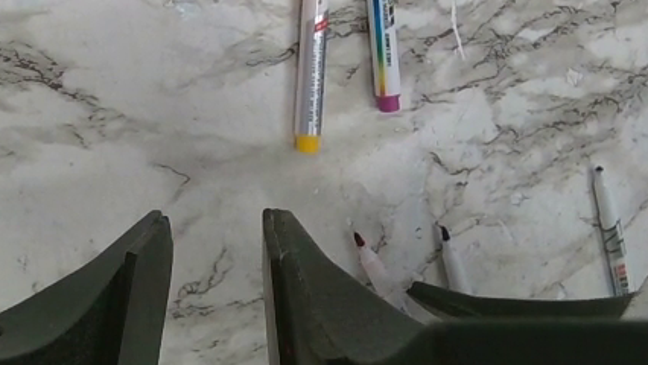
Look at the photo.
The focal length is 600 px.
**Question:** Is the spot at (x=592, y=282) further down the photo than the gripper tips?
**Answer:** Yes.

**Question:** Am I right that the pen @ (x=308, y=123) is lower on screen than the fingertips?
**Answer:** No.

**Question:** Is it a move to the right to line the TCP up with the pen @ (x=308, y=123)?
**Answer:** yes

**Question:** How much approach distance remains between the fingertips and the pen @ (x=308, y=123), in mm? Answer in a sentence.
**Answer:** In the pointing direction, the distance still to close between the jaws and the pen @ (x=308, y=123) is 80 millimetres.

